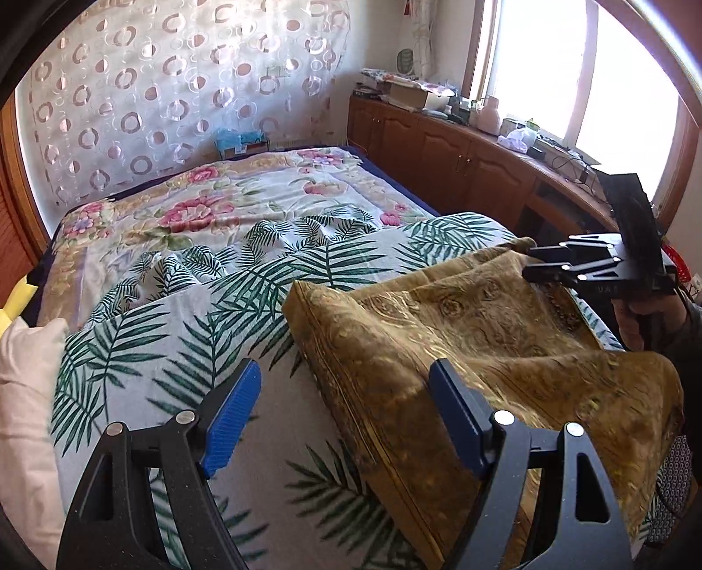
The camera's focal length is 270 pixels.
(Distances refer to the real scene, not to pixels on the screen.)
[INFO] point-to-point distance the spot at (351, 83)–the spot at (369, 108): 12 inches
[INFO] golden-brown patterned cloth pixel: (461, 333)
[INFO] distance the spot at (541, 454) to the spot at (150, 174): 79 inches
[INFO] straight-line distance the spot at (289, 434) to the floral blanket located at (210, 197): 37 inches
